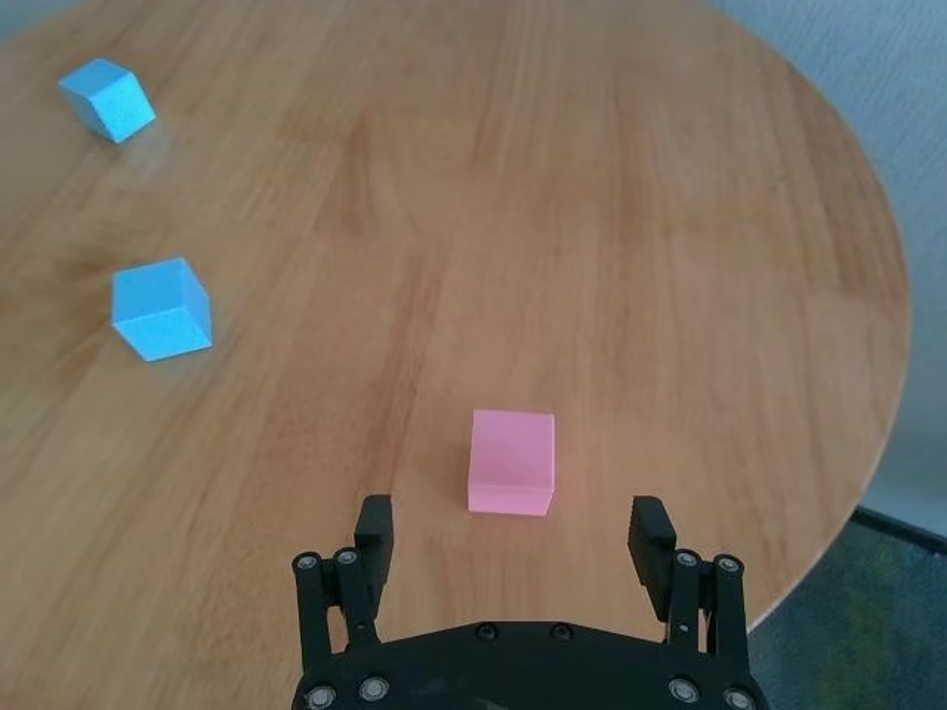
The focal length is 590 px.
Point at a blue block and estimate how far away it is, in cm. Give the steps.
Location: (159, 299)
Edge pixels: (113, 321), (207, 299)
Span in the image = √((207 - 113)² + (321 - 299)²) = 97 px
True span ≈ 4.1 cm
Depth = focal length · true span / span in the image = 590 · 4.1 / 97 = 24.9 cm
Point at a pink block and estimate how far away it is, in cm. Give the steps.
Location: (511, 479)
Edge pixels: (509, 512), (516, 411)
Span in the image = √((516 - 509)² + (512 - 411)²) = 101 px
True span ≈ 3.8 cm
Depth = focal length · true span / span in the image = 590 · 3.8 / 101 = 22.2 cm
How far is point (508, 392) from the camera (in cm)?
25.7
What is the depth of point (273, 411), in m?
0.25
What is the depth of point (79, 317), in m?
0.28
